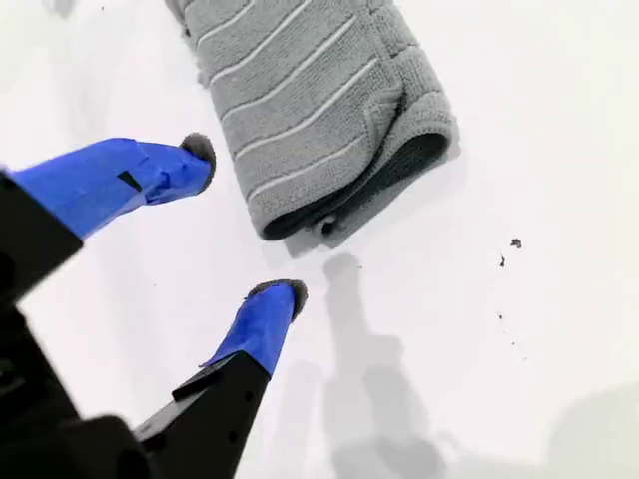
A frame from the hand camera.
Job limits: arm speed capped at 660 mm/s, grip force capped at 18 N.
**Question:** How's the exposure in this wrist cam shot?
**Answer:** It's very bright, with the white surface close to washed out.

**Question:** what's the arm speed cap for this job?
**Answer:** The arm speed is capped at 660 mm/s.

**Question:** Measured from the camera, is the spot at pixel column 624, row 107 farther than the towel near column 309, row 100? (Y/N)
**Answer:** N

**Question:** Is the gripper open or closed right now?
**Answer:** Open

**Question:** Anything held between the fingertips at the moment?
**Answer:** No, there's nothing between the fingertips.

